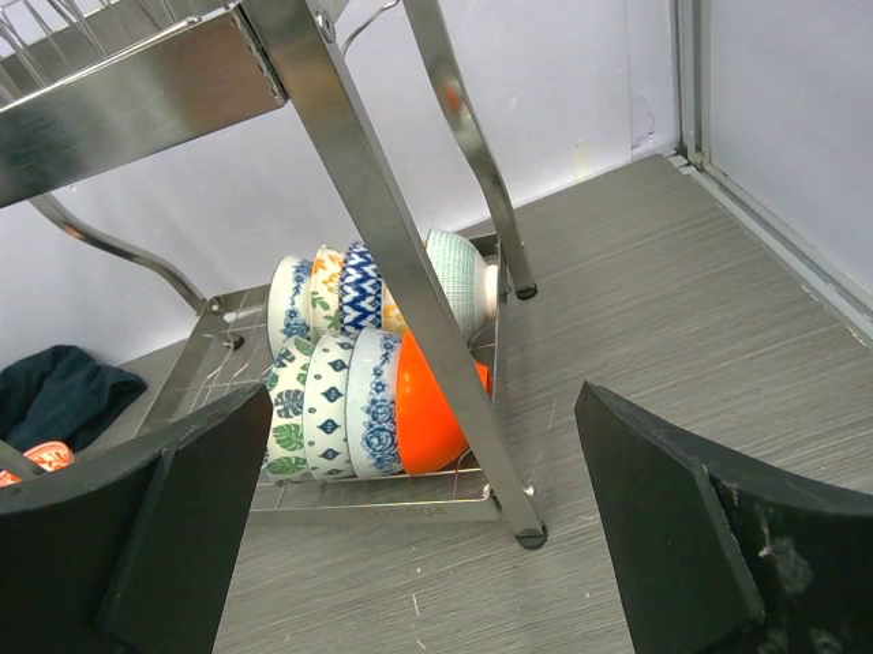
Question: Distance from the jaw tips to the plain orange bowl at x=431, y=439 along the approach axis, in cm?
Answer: 9.3 cm.

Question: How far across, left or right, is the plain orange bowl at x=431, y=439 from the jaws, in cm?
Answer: Right 0.4 cm.

